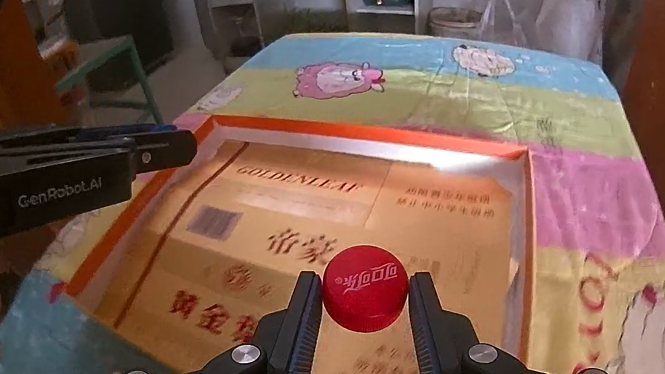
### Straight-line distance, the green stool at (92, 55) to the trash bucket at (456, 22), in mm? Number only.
1651

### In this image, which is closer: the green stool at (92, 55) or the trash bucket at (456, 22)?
green stool

